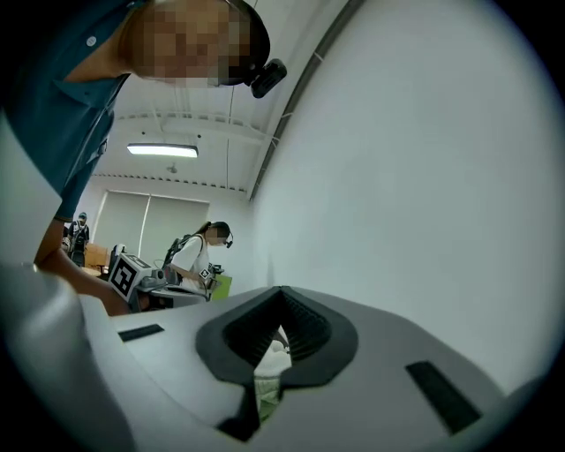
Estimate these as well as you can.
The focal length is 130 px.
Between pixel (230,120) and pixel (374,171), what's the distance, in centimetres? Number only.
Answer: 185.0
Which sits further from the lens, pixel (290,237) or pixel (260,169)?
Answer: pixel (260,169)
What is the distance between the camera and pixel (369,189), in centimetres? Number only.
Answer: 36.3
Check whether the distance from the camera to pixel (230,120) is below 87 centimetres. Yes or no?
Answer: no
